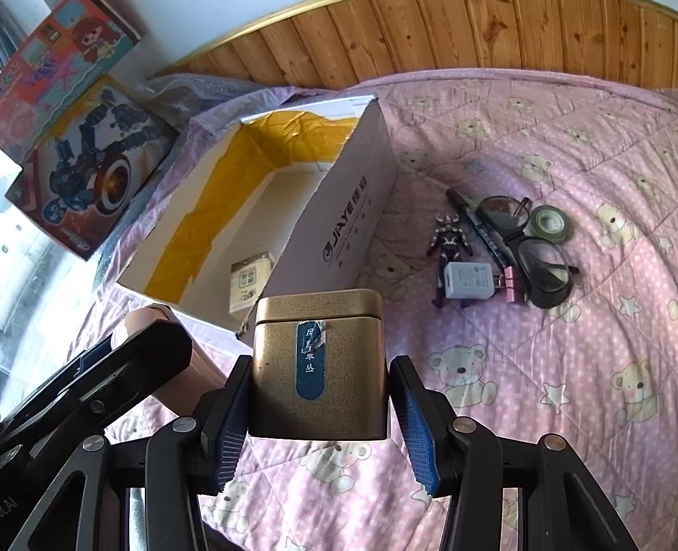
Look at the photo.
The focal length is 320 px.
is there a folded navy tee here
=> No.
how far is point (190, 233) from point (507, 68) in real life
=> About 25.7 in apart.
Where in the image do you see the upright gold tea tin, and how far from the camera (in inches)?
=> (320, 367), 3.9 in
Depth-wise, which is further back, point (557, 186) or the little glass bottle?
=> The camera can't see the little glass bottle from here.
